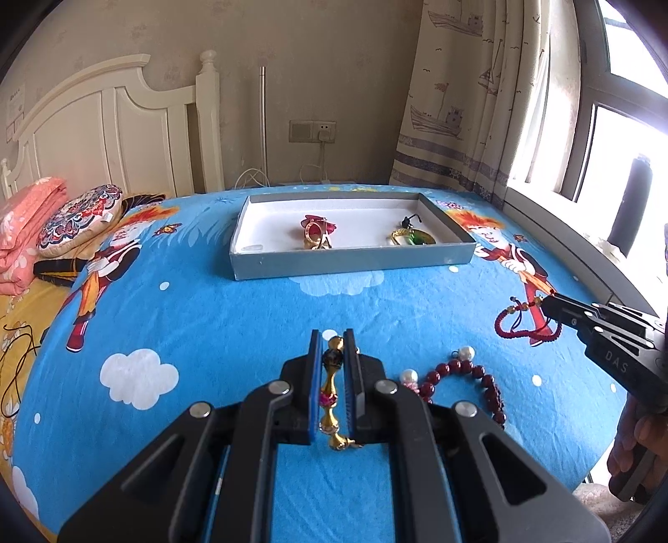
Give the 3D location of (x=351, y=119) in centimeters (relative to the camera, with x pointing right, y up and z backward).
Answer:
(7.3, 60.7, -86.8)

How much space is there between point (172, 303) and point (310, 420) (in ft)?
0.737

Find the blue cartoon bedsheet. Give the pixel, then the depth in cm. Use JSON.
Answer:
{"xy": [233, 318], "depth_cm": 22.2}

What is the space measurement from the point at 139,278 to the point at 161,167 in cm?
80.0

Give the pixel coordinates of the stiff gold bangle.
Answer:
(331, 393)

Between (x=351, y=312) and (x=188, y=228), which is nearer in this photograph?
(x=351, y=312)

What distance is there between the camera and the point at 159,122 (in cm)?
66.9

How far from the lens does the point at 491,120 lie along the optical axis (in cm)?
46.6

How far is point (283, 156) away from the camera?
914 millimetres

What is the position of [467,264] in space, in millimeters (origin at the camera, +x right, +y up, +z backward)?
(179, 14, -311)

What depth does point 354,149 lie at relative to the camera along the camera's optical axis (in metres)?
0.947

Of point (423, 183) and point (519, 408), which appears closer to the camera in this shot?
point (519, 408)

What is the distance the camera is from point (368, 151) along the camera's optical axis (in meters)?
0.961

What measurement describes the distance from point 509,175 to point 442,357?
19.61 inches

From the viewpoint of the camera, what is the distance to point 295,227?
13.99 inches

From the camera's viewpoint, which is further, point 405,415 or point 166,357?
point 166,357

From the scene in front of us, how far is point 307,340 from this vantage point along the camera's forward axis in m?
0.209

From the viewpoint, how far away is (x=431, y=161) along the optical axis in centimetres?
68.4

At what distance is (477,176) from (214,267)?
0.648m
